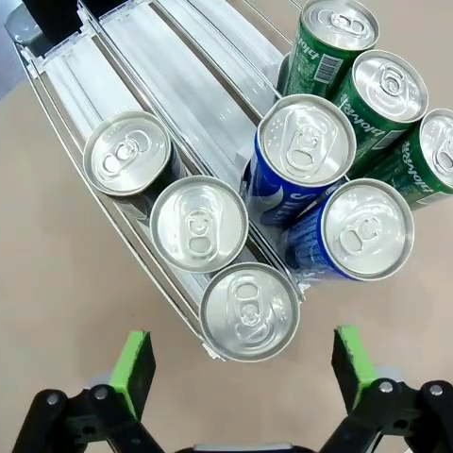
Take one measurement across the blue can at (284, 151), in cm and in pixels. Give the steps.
Real size: about 4.7 cm
Edge pixels: (259, 126), (323, 191)
Size in the image = sqrt((323 - 259)^2 + (191 - 126)^2) = 91 px
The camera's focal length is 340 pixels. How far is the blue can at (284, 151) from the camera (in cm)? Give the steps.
Distance from the camera = focal length * real size / size in the image = 340 * 4.7 / 91 = 17.6 cm
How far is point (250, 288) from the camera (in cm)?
17.3
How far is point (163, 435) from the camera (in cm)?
27.4
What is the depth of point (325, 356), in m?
0.29
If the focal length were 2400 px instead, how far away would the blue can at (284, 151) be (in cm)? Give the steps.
Distance from the camera = focal length * real size / size in the image = 2400 * 4.7 / 91 = 124.0 cm
